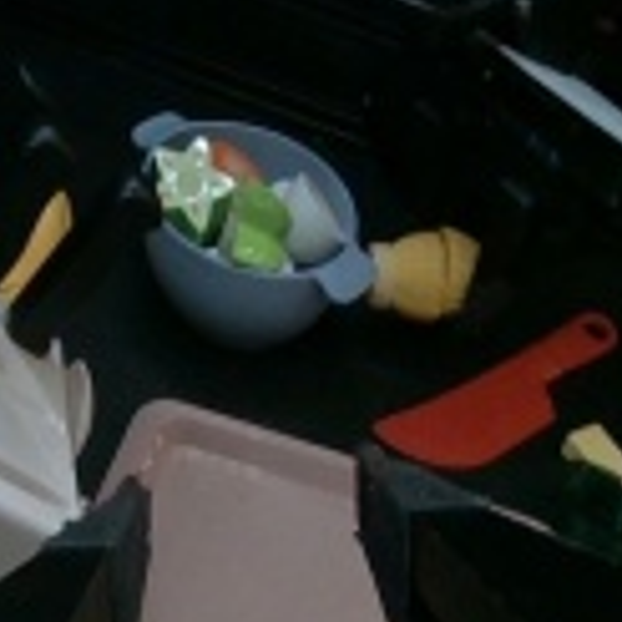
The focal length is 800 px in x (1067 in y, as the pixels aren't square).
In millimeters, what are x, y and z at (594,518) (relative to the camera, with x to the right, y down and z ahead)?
(149, 83, 430)

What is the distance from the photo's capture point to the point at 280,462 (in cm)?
42.3

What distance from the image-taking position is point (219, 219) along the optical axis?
0.46 metres

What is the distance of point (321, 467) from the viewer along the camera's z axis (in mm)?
423

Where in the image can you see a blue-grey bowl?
[245,305]

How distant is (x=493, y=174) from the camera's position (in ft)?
1.43

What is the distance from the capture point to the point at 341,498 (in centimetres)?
42.1

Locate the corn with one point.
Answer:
(432, 260)

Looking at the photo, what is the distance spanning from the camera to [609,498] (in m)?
0.43

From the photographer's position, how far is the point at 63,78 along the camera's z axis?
65.4cm

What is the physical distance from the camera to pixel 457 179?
456 mm

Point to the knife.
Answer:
(508, 391)
